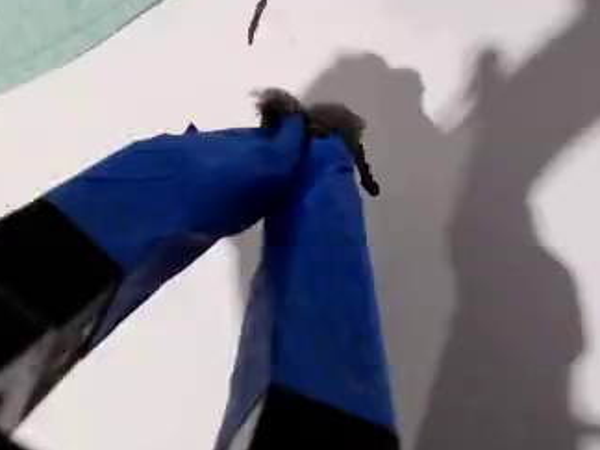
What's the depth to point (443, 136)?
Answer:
Roughly 0.191 m
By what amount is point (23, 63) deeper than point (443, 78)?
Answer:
Roughly 0.049 m
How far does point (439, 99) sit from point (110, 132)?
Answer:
Roughly 0.087 m
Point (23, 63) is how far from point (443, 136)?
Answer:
Roughly 0.116 m
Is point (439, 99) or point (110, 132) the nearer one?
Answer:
Point (439, 99)
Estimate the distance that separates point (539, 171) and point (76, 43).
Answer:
Roughly 0.120 m
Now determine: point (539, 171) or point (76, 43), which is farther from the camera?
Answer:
Point (76, 43)
